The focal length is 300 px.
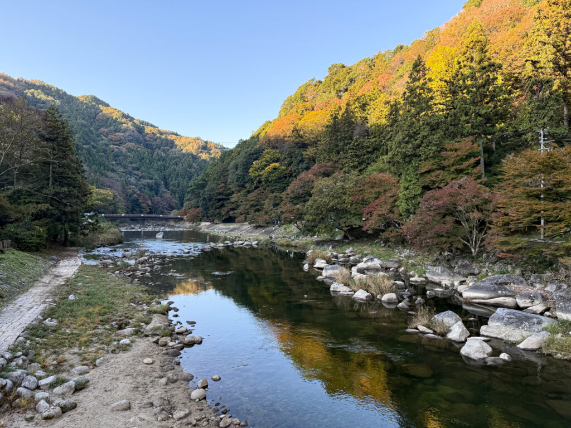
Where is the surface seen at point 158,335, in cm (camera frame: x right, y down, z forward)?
(-479, 458, 1126)

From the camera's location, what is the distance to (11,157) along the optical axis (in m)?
25.7

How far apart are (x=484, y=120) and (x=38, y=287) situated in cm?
3475

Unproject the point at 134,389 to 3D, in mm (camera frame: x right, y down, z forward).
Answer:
(-3823, 4444, 7590)

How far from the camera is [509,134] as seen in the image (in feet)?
88.4

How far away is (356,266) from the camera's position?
23.5m

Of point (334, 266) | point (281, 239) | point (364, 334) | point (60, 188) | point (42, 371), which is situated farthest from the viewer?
point (281, 239)

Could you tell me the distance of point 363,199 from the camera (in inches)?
1262

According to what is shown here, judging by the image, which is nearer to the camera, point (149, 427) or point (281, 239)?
point (149, 427)

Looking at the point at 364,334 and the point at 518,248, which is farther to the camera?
the point at 518,248

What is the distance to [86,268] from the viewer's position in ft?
71.3

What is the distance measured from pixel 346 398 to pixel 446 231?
15395 mm

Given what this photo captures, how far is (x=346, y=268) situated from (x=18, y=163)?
30.0 meters

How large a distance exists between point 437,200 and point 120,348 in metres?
19.4

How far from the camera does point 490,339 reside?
1124 centimetres

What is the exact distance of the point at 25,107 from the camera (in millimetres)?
23734

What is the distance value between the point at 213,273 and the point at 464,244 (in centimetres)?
1922

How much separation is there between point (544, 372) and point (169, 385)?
10.9 m

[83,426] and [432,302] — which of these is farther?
[432,302]

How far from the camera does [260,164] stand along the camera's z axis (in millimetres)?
71312

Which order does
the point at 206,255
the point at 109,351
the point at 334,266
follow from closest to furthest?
the point at 109,351 < the point at 334,266 < the point at 206,255

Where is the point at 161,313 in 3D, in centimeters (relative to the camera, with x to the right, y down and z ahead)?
(-576, 462, 1390)

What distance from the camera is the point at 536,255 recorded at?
53.7ft
